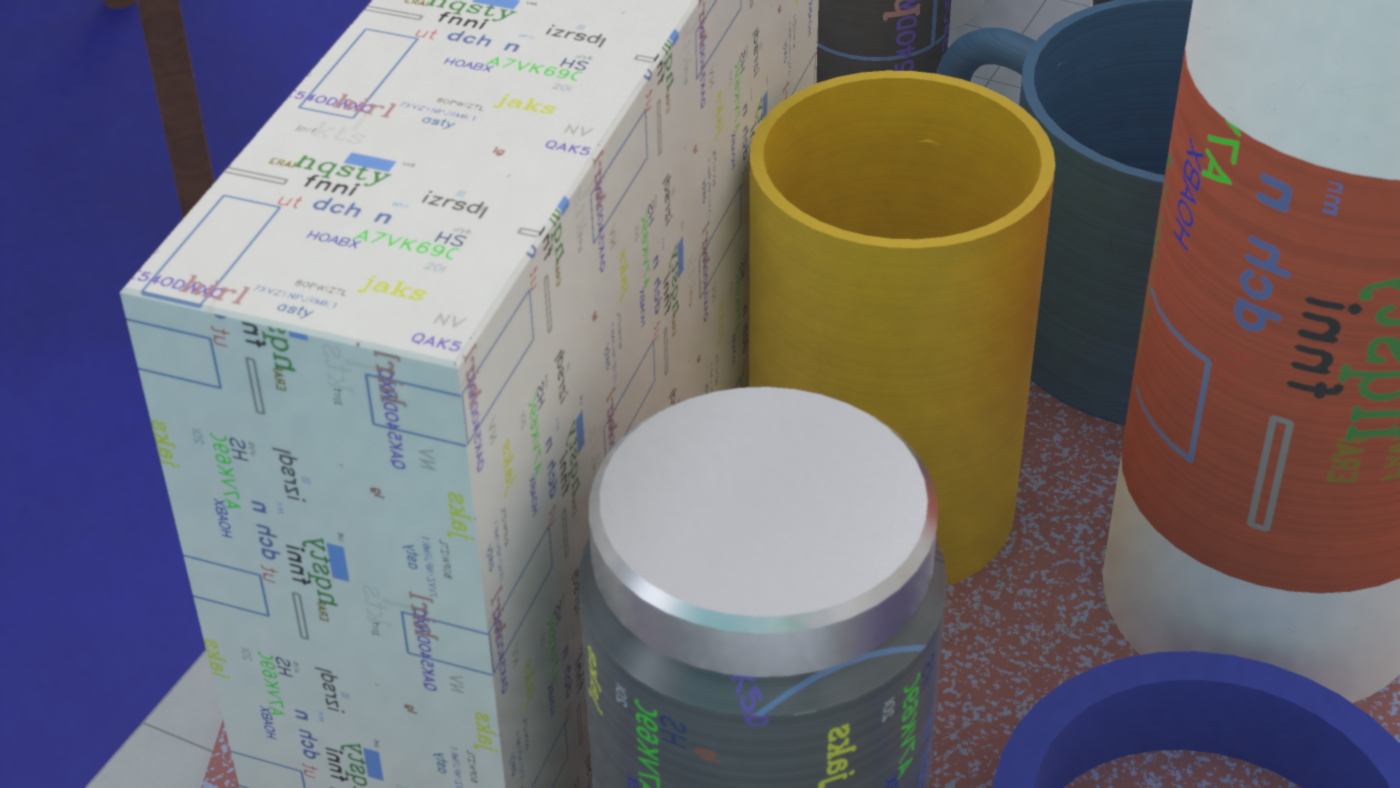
Q1. What distance is there between the mug near 907,300 and the jar near 762,599? Tell me briefly.
A1. Estimated: 0.119 m.

Q2. Distance between the point at 1128,514 and the point at 1133,326 please
Tell me briefly.
A2. Best guess: 0.069 m.

Q3. Estimate the true distance between the point at 796,1 and the point at 643,474. Tell me briefly.
A3. Somewhere around 0.156 m.

Q4. How far are the point at 10,618 and the point at 1044,713 from each other? Tell me briefly.
A4. roughly 1.017 m

